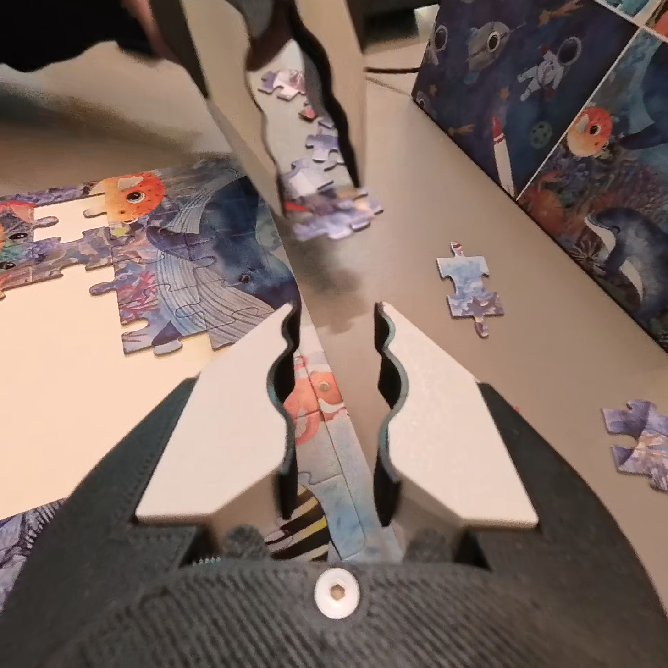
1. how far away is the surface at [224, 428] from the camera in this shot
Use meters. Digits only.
0.080
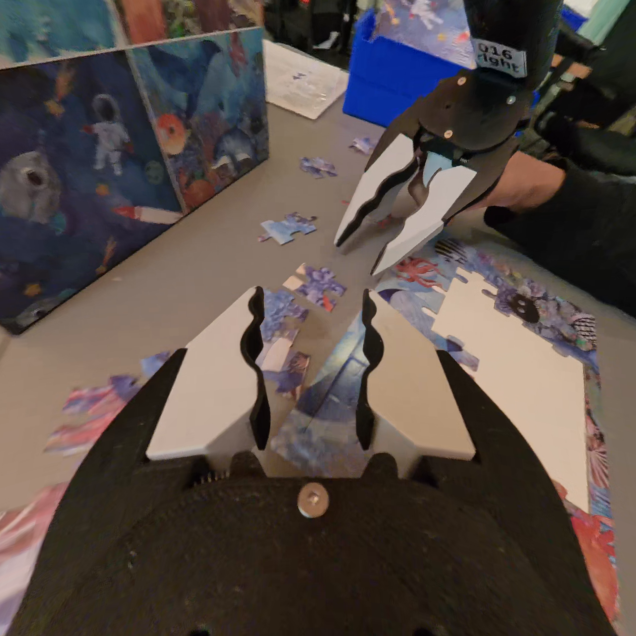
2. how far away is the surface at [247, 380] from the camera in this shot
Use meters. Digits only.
0.080
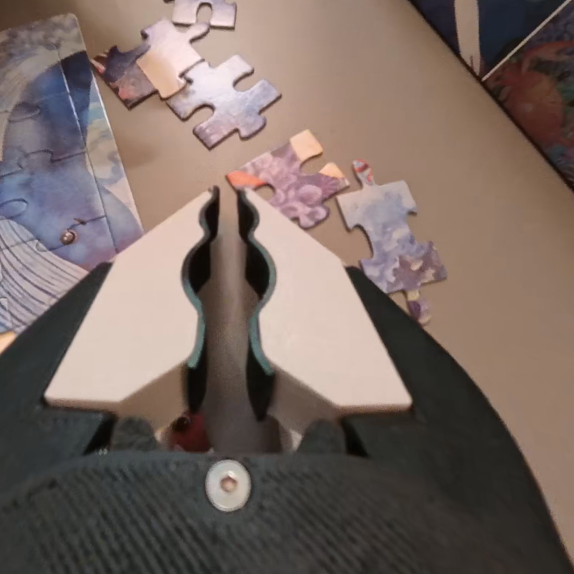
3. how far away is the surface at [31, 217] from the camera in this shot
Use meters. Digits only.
0.147
